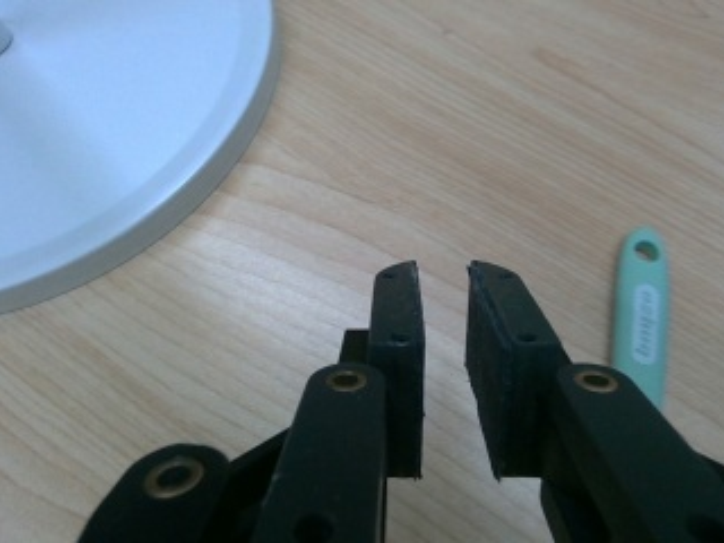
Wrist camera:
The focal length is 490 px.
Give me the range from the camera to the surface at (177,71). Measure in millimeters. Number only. 182
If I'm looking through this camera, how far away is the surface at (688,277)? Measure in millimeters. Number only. 147
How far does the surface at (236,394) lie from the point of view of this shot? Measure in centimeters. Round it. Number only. 14
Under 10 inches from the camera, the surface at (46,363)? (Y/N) Y
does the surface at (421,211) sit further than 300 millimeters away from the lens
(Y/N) N
